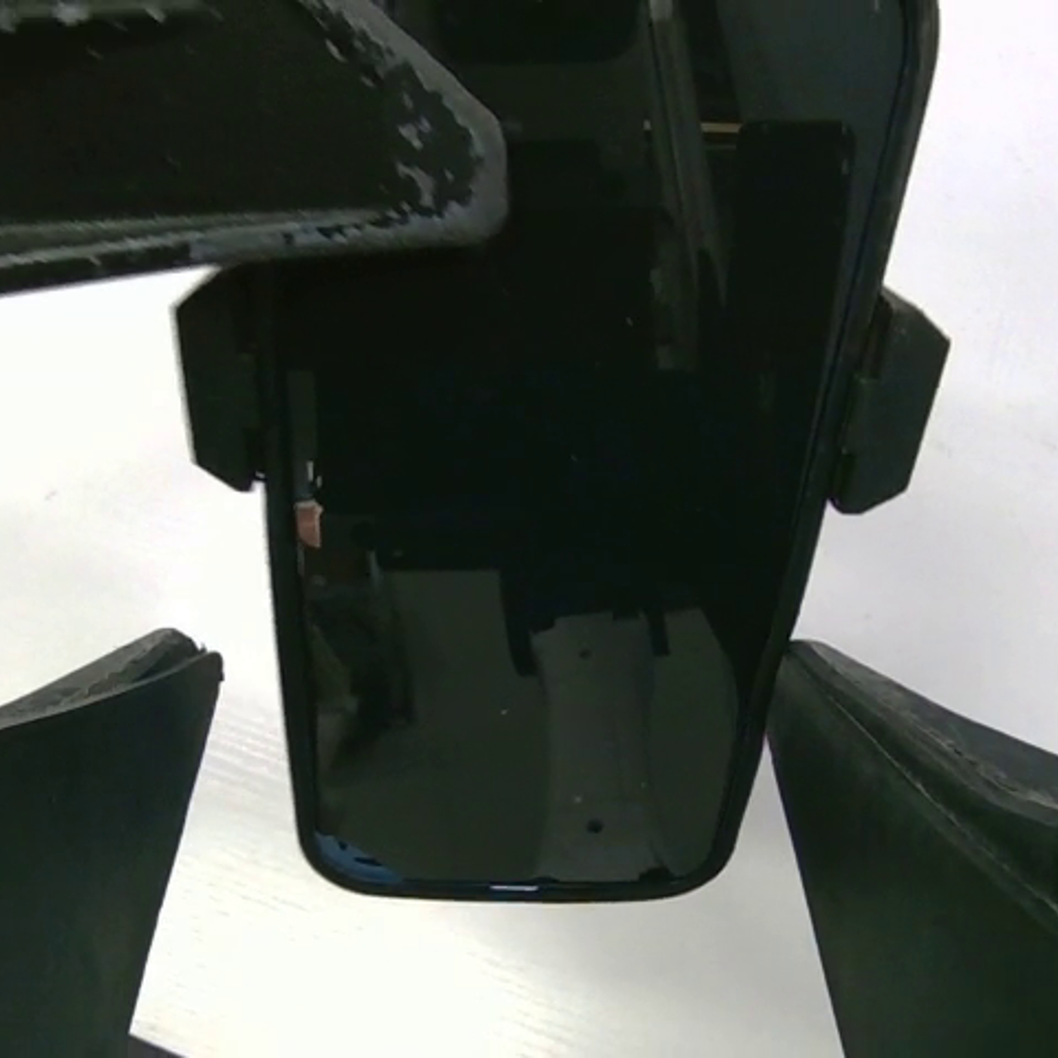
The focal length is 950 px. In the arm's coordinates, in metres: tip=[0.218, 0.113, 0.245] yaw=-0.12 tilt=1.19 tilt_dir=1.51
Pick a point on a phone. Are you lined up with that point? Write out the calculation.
Phone: at (565, 554)
Where the gripper would land if lowered straight down: (483, 641)
Offset right in the picture ≈ 0.014 m
Offset up in the picture ≈ 0.008 m
Picture right, in the arm's axes = (cos(yaw), sin(yaw)) = (cos(-0.12), sin(-0.12)) = (0.993, -0.120)
Picture up, in the arm's axes = (-sin(yaw), cos(yaw)) = (0.120, 0.993)
Move = offset right · picture right + offset up · picture up = 0.014 · (0.993, -0.120) + 0.008 · (0.120, 0.993) = (0.015, 0.006) m
New position = tip + move = (0.218, 0.113) + (0.015, 0.006) = (0.233, 0.119) m
Length of the move = √(0.015² + 0.006²) = 0.016 m
Lined up (within 0.02 m)? 0.016 < 0.02, so yes
